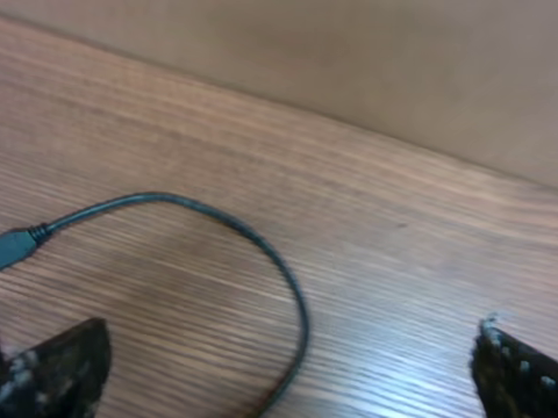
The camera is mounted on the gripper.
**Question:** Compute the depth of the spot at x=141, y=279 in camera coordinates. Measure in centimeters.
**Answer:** It's 22.3 cm away.

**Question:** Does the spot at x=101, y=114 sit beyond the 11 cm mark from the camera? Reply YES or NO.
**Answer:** YES

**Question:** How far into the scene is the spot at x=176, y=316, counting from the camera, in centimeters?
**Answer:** 21.5 cm, roughly.

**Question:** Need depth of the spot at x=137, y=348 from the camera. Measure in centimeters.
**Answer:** The spot at x=137, y=348 sits about 20.9 cm away.

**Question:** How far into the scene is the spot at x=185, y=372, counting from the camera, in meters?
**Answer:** It's roughly 0.205 m from the lens.

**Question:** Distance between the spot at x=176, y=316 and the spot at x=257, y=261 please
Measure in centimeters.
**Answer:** The distance is about 5.5 cm.

